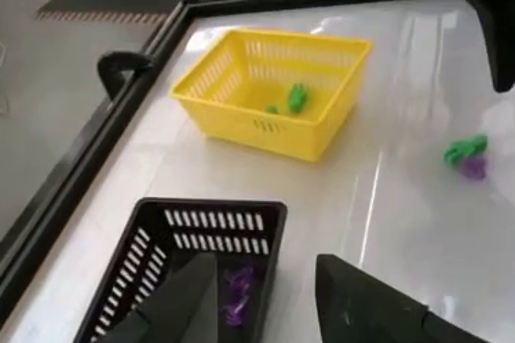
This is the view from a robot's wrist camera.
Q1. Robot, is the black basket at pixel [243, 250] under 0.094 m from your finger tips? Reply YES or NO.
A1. NO.

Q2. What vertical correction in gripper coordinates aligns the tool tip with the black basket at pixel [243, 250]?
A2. Down: 0.093 m.

